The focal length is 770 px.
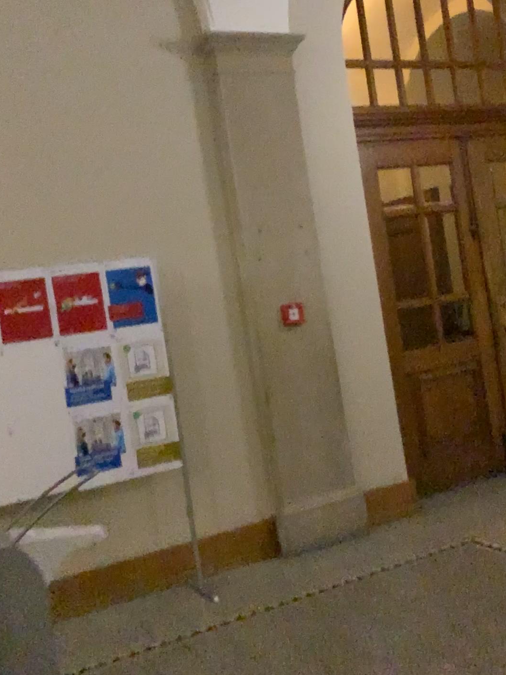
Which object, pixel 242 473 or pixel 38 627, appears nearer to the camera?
pixel 38 627

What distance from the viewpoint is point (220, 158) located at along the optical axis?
4.85 m

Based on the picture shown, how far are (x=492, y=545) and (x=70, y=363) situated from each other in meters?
2.57

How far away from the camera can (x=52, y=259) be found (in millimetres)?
4411

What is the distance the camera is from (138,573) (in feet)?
14.7

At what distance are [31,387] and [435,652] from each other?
2.35m

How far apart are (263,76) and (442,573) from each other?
3199mm

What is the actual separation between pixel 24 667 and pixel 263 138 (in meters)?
4.36

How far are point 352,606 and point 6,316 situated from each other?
2301 millimetres

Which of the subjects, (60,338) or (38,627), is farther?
(60,338)

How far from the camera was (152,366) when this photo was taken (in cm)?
432

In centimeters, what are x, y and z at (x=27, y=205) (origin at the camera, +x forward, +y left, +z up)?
(436, 129, 75)

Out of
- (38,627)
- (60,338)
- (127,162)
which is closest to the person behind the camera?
(38,627)

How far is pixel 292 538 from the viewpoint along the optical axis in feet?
15.9

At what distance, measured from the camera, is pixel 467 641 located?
326cm

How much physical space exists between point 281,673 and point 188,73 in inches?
138

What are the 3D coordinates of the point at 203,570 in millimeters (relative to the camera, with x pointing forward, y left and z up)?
(4640, 300, -1392)

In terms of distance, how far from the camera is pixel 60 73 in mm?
4458

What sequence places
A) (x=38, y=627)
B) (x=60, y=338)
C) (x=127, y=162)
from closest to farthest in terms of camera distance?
1. (x=38, y=627)
2. (x=60, y=338)
3. (x=127, y=162)

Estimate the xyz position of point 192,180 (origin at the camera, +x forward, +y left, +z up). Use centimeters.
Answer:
(482, 39, 99)

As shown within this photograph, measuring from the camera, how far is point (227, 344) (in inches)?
191

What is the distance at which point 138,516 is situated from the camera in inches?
177
